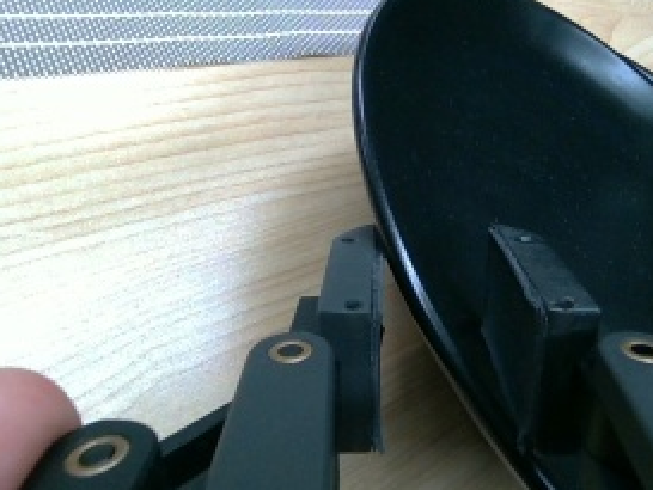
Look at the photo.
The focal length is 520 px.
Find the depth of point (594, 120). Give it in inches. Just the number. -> 7.8
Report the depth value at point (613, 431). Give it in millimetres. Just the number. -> 63
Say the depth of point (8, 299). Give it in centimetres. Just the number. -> 13.5
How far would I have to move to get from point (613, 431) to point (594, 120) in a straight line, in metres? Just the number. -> 0.169
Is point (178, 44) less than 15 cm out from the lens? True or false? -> False.
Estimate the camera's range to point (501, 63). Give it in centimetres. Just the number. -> 18.3
